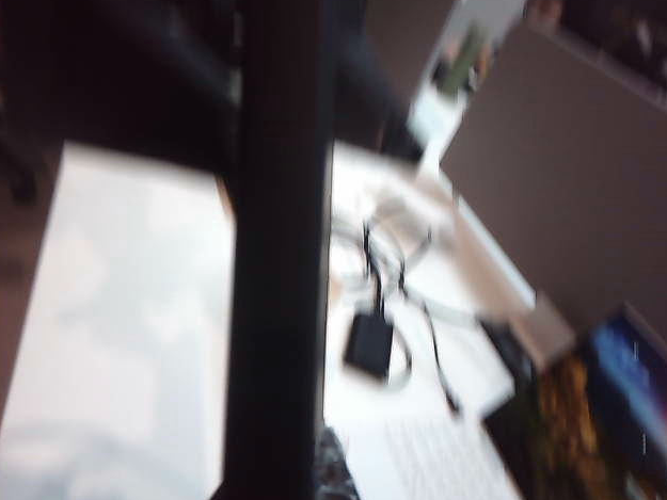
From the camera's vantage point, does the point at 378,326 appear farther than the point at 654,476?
Yes

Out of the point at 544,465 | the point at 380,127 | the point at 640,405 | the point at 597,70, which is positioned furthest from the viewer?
the point at 597,70

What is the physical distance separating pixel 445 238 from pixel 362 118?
70.9 centimetres

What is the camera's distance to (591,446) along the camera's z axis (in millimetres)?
468

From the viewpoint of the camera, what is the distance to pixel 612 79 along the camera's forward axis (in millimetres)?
687

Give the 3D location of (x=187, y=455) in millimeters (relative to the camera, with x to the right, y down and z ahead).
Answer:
(-125, 176, 418)

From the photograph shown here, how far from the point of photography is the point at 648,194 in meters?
0.63

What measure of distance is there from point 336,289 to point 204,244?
0.700ft

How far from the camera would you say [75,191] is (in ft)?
2.02

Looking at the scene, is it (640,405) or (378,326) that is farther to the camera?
(378,326)

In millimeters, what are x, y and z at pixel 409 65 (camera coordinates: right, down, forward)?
(188, -458, 1203)

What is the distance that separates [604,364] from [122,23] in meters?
0.52

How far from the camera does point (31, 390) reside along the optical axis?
0.41 metres

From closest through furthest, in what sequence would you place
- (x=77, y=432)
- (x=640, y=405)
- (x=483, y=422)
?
(x=77, y=432) → (x=640, y=405) → (x=483, y=422)

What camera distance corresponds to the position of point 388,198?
2.759 ft

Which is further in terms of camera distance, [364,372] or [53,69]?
[364,372]

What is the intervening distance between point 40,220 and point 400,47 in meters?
1.24

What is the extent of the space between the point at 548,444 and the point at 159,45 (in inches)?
20.64

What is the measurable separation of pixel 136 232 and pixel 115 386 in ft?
0.72

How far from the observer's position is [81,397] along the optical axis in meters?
0.42

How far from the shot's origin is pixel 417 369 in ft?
1.95

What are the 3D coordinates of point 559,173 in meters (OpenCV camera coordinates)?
(0.353, -0.120, 0.757)

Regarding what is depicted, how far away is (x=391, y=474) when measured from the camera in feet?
1.53
